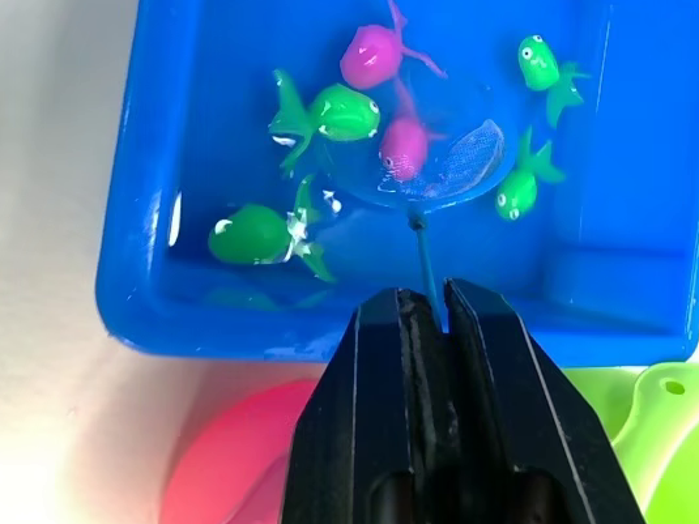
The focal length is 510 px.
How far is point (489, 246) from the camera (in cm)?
22.1
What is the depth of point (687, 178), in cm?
19.9
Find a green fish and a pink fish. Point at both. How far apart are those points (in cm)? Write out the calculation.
Green fish: pixel (344, 114), depth ≈ 17.1 cm
Pink fish: pixel (370, 62), depth ≈ 17.7 cm
Difference across the image ≈ 2.2 cm
Depth difference = 17.7 - 17.1 = 0.6 cm
Distance = √(difference across the image² + depth difference²) = √(2.2² + 0.6²) = 2.3 cm
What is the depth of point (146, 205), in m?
0.105
